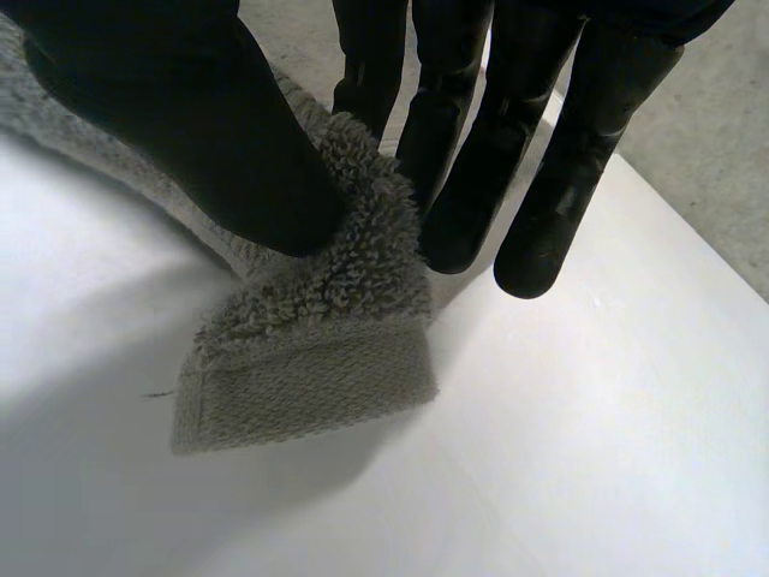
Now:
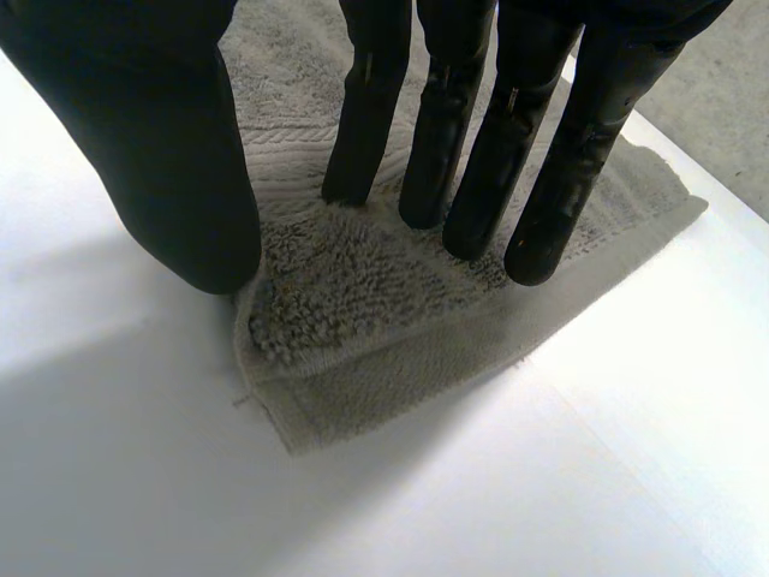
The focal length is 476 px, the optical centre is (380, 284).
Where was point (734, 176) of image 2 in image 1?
[689, 205]
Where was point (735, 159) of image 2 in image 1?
[690, 190]
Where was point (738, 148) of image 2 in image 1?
[693, 180]
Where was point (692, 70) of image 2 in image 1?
[654, 103]
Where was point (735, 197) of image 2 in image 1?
[689, 228]
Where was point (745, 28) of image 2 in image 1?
[704, 66]
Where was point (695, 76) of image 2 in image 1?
[656, 109]
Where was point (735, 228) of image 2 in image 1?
[687, 265]
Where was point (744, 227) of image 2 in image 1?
[695, 262]
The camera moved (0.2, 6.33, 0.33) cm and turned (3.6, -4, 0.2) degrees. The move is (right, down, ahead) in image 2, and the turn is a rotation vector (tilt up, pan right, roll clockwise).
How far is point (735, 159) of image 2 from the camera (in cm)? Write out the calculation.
Same point in image 1: (690, 190)
Lens distortion: small
With the camera's turn undone = (690, 190) rotated by (-3.6, 4, -0.2) degrees = (736, 216)
Disparity in y = 216 - 159 = 57 px
Pixels from centre = 216 - 284 = -68 px
Depth = (focal length * move down - pixels from centre * move ahead) / disparity = (476 * 6.33 - (-68) * 0.33) / 57 = (3013.08 - (-22.44)) / 57 = 3035.52 / 57 = 53.3 cm
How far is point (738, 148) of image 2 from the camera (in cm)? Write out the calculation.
Same point in image 1: (693, 180)
Lens distortion: small
With the camera's turn undone = (693, 180) rotated by (-3.6, 4, -0.2) degrees = (738, 205)
Disparity in y = 205 - 148 = 57 px
Pixels from centre = 205 - 284 = -79 px
Depth = (focal length * move down - pixels from centre * move ahead) / disparity = (476 * 6.33 - (-79) * 0.33) / 57 = (3013.08 - (-26.07)) / 57 = 3039.15 / 57 = 53.3 cm
